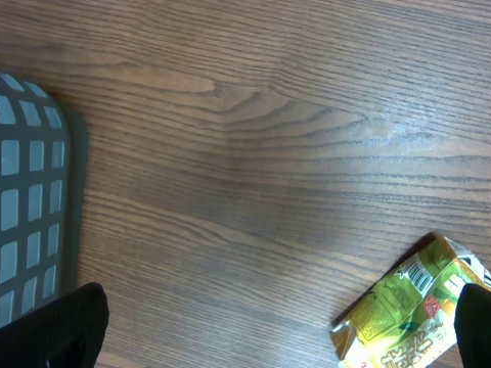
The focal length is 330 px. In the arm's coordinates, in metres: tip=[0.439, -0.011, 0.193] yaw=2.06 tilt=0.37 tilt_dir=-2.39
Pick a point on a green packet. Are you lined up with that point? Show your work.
Green packet: pixel (393, 333)
Spot straight below the gripper: (297, 200)
Error right in the picture ≈ 0.078 m
Error up in the picture ≈ -0.097 m
Picture right, in the arm's axes = (cos(yaw), sin(yaw)) = (cos(2.06), sin(2.06)) = (-0.470, 0.883)
Picture up, in the arm's axes = (-sin(yaw), cos(yaw)) = (-0.883, -0.470)
Move = error right × picture right + error up × picture up = 0.078 × (-0.470, 0.883) + (-0.097) × (-0.883, -0.470) = (0.049, 0.114) m
Target = tip + move = (0.439, -0.011) + (0.049, 0.114) = (0.488, 0.103) m
Length of the move = √(0.049² + 0.114²) = 0.124 m
Lined up (within 0.02 m)? 0.124 ≥ 0.02, so no
